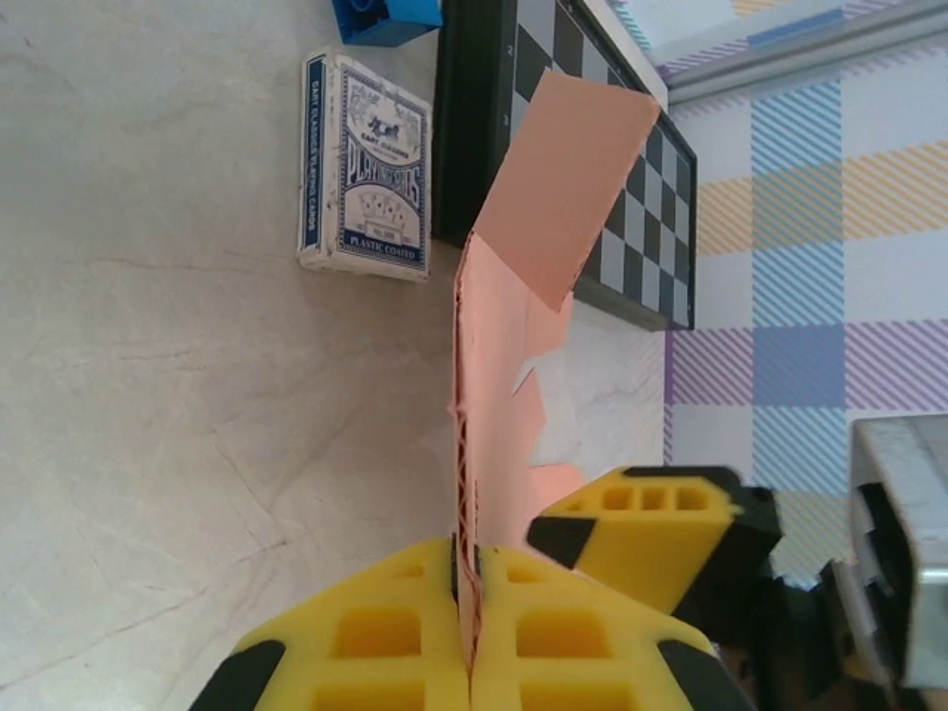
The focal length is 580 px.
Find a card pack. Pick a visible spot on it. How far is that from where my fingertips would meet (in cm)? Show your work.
Where the fingertips would meet: pixel (470, 577), depth: about 9.3 cm
Card pack: pixel (366, 163), depth: about 25.3 cm
Ahead = object depth - fingertip depth = 25.3 - 9.3 = 16.0 cm
Right of the fingertips: about -4.4 cm
Down from the fingertips: about -12.0 cm
Distance = sqrt(ahead^2 + right^2 + down^2) = sqrt(16.0^2 + (-4.4)^2 + (-12.0)^2) = 20.5 cm
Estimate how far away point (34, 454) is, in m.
0.170
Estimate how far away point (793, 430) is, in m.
0.612
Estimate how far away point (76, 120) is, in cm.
18.0
